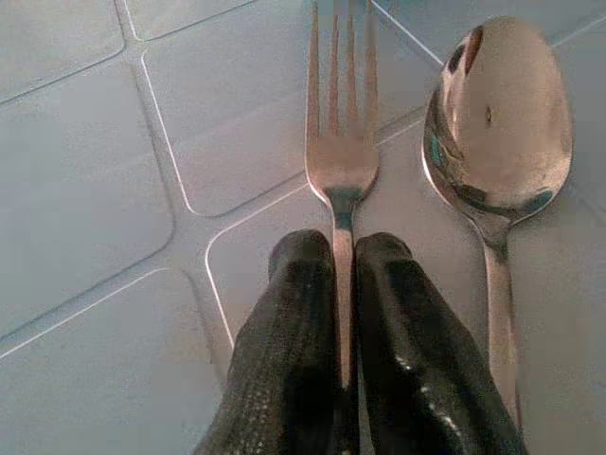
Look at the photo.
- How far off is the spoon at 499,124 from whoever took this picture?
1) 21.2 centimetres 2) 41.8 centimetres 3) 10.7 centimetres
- 3)
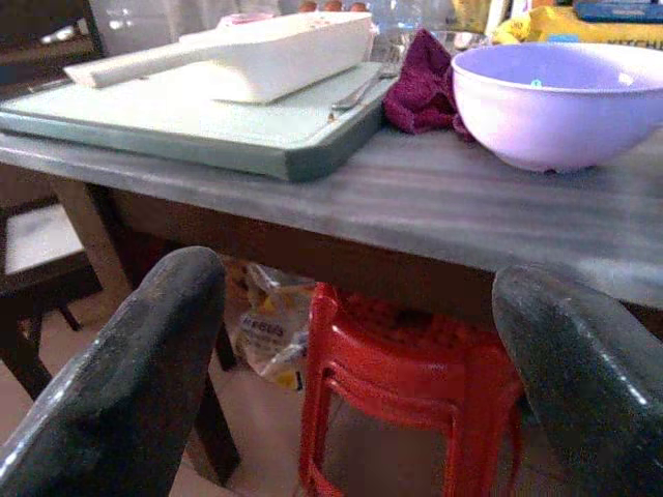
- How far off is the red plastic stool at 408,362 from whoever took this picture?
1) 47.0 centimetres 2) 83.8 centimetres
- 1)
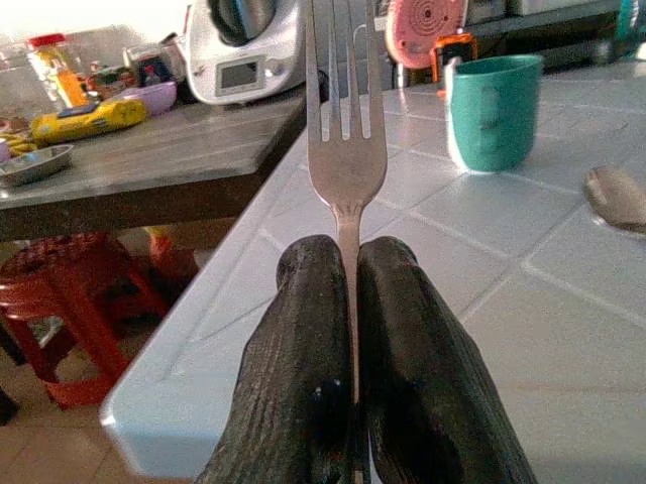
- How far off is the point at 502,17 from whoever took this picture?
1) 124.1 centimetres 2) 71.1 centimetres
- 2)
